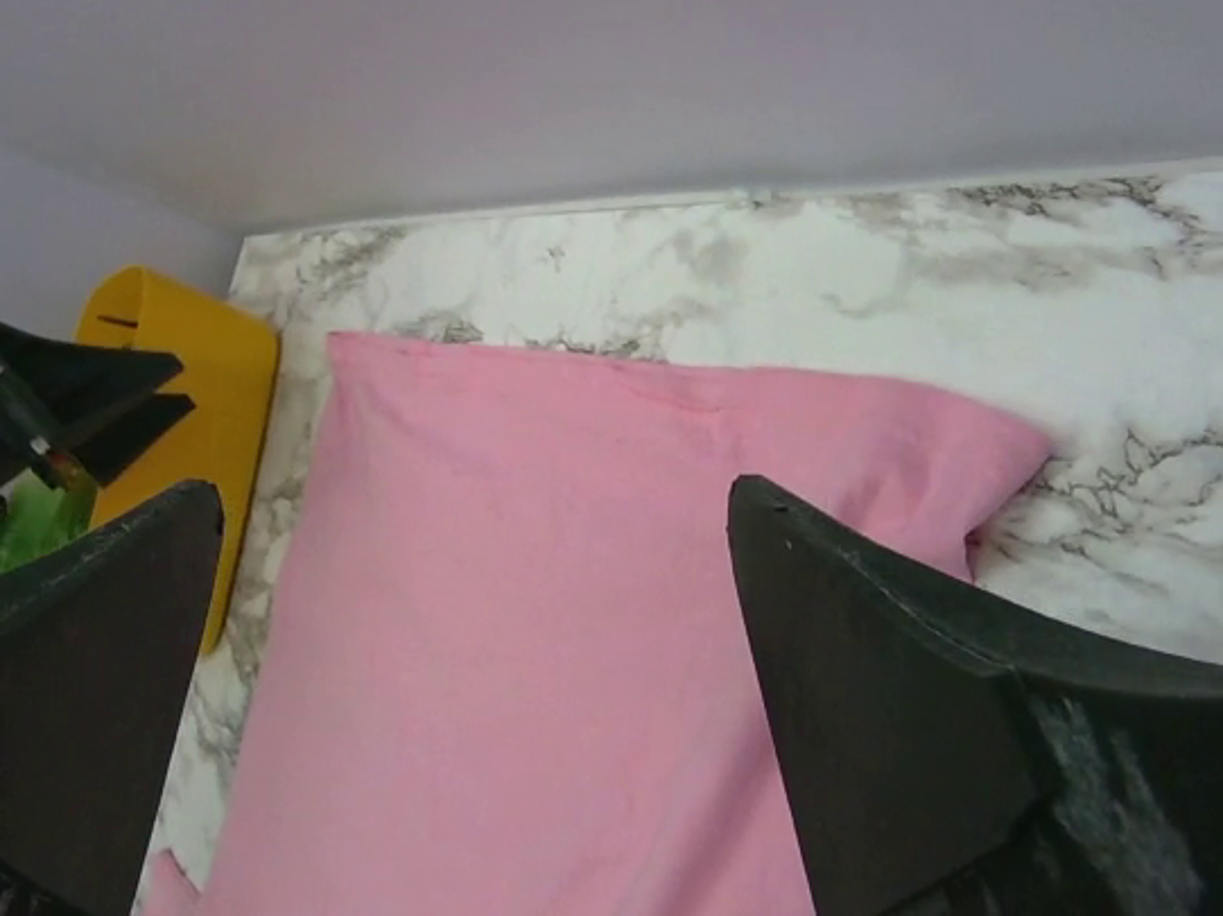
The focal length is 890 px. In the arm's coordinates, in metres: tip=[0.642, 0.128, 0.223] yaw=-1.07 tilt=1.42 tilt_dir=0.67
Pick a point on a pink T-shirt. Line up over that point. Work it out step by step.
Pink T-shirt: at (509, 722)
Going straight down, the gripper lands at: (980, 635)
Offset right in the image ≈ -0.219 m
Offset up in the image ≈ -0.005 m
Image right, in the arm's axes = (cos(yaw), sin(yaw)) = (cos(-1.07), sin(-1.07)) = (0.480, -0.877)
Image up, in the arm's axes = (-sin(yaw), cos(yaw)) = (0.877, 0.480)
Move = offset right · image right + offset up · image up = -0.219 · (0.480, -0.877) + (-0.005) · (0.877, 0.480) = (-0.110, 0.190) m
New position = tip + move = (0.642, 0.128) + (-0.110, 0.190) = (0.532, 0.318) m
Distance to move = √((-0.110)² + 0.190²) = 0.220 m
Lined up to begin with (within 0.02 m)? 0.220 ≥ 0.02, so no
